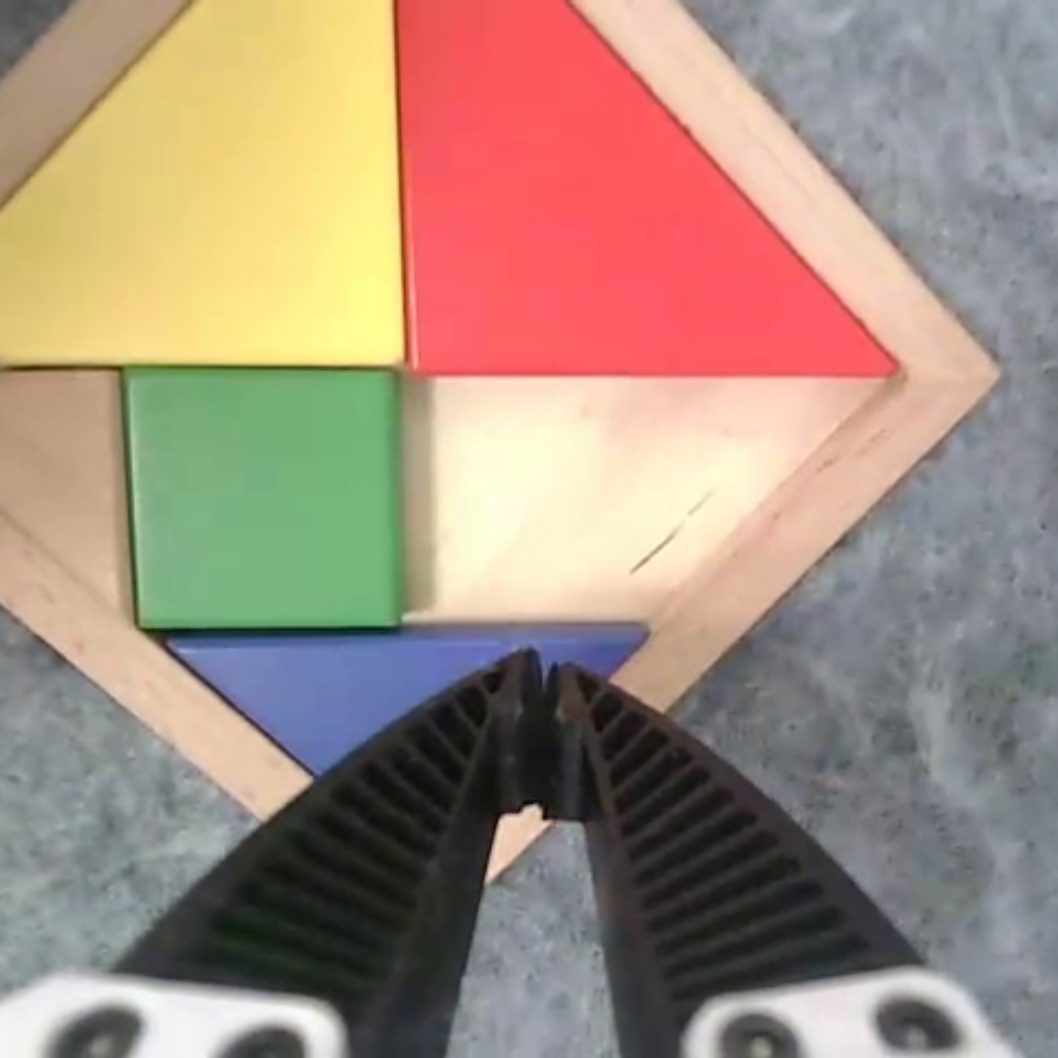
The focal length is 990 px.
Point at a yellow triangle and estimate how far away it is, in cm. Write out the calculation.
Pixel: (210, 221)
Edges: (146, 56), (146, 362)
Size in pixels = 362 − 56 = 306 px
Actual size ≈ 3.9 cm
Distance from the camera = focal length × actual size ÷ size in pixels = 990 × 3.9 ÷ 306 = 12.6 cm
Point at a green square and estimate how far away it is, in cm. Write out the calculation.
Pixel: (265, 468)
Edges: (130, 499), (399, 496)
Size in pixels = √((399 − 130)² + (499 − 496)²) = 269 px
Actual size ≈ 3.6 cm
Distance from the camera = focal length × actual size ÷ size in pixels = 990 × 3.6 ÷ 269 = 13.2 cm
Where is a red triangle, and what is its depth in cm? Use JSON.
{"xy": [578, 236], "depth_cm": 13.5}
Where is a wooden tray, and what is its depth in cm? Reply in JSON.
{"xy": [662, 501], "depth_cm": 14.9}
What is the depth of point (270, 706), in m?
0.14
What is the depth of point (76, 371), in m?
0.13
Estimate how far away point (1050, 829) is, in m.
0.17
